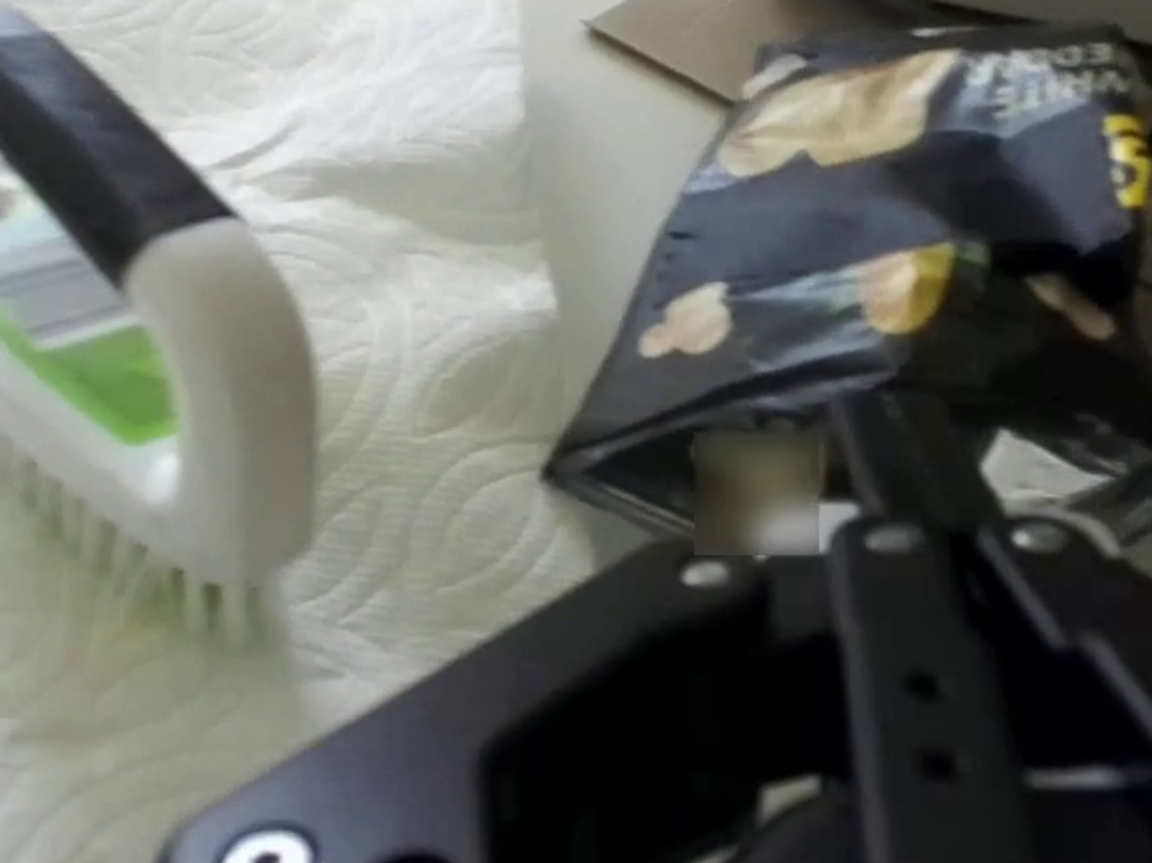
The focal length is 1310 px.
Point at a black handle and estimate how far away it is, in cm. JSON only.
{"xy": [116, 185], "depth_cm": 17.5}
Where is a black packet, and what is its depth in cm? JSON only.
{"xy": [900, 233], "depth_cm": 22.2}
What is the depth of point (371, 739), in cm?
9.8
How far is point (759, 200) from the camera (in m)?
0.245
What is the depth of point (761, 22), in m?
0.390
